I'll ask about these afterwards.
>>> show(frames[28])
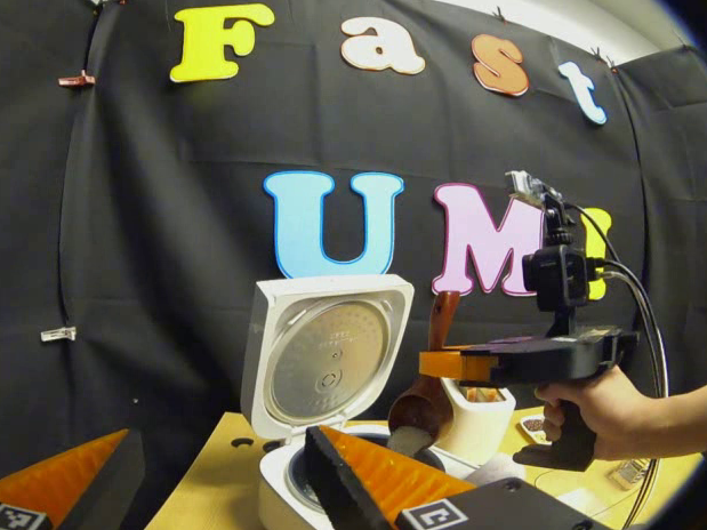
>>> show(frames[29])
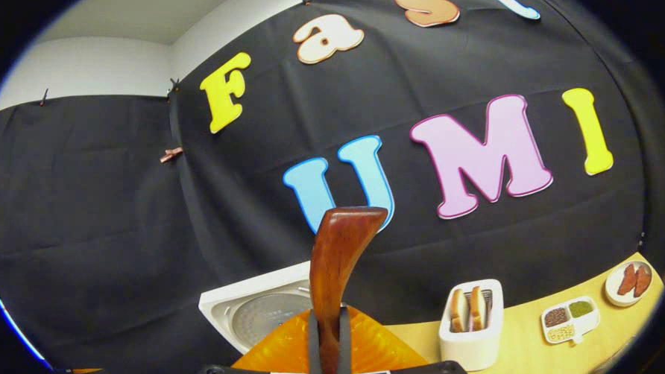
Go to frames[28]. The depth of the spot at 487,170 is 36 inches.
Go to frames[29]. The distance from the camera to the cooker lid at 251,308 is 13 inches.
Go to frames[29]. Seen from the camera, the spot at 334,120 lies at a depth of 27 inches.
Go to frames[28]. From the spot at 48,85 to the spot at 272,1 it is 27 inches.
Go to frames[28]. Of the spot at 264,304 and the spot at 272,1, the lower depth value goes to the spot at 264,304.
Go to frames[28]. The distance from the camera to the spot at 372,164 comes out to 34 inches.
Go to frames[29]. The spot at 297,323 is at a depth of 4 inches.
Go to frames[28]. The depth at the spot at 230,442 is 26 inches.
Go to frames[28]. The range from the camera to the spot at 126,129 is 28 inches.
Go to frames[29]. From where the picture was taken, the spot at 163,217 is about 35 inches away.
